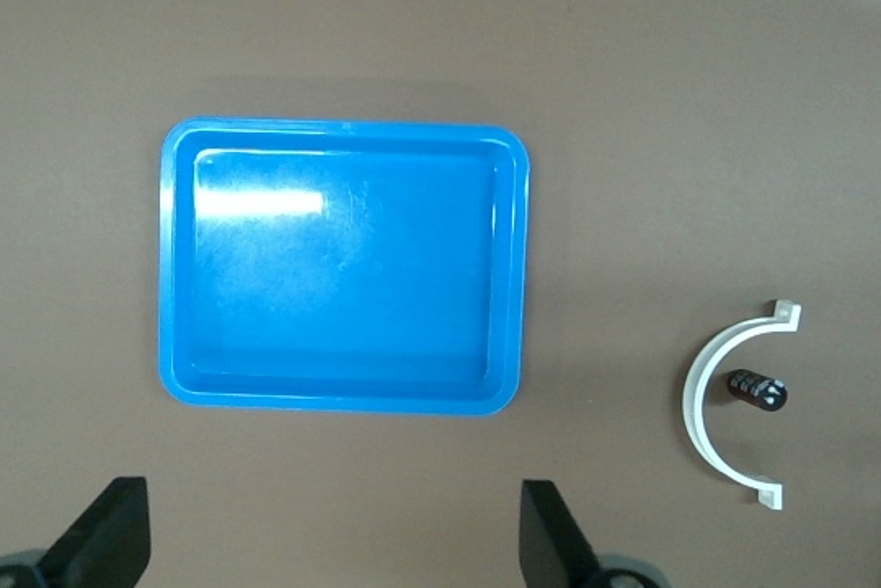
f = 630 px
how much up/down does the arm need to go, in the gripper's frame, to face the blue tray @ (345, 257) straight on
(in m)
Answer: 0.042 m up
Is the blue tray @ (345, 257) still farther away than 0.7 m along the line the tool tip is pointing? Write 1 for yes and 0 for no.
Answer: 0
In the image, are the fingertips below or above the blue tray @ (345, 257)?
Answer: below
